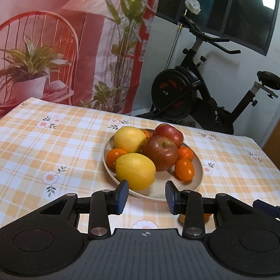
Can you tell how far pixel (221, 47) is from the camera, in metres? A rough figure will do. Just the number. 1.11
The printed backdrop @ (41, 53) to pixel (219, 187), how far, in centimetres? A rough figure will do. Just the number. 67
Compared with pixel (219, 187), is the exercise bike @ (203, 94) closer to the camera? nope
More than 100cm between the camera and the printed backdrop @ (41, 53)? nope
